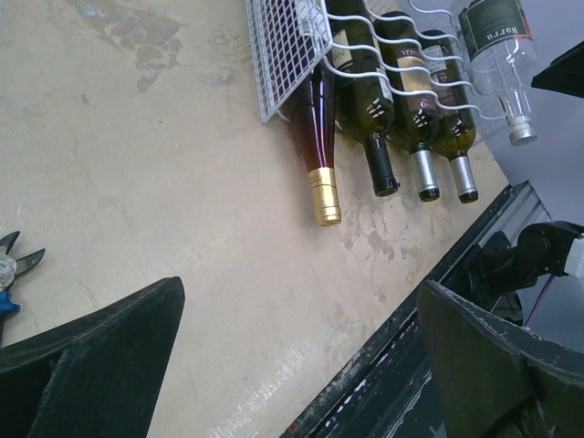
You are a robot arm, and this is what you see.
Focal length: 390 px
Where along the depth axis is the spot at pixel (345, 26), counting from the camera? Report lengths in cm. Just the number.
51.0

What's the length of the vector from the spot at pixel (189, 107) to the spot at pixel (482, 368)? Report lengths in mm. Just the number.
420

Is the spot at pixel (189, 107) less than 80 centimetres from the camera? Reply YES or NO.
YES.

